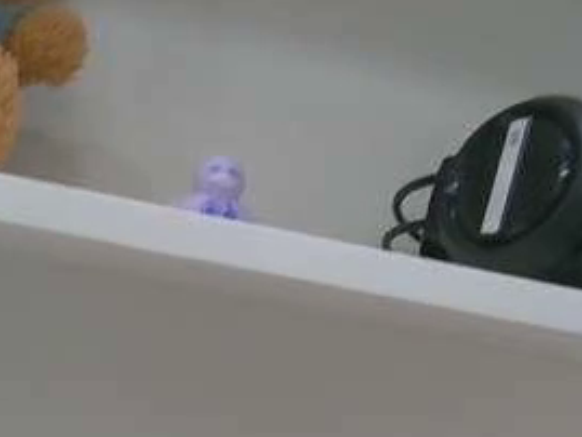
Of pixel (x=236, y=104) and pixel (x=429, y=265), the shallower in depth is pixel (x=429, y=265).
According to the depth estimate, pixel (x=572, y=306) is 34.4 centimetres from the camera.
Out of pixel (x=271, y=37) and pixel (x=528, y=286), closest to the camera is pixel (x=528, y=286).
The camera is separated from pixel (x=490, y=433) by 56.9 centimetres.
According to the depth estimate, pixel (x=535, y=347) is 50.3 centimetres from the camera.
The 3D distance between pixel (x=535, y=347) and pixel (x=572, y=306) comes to 16.8 centimetres.
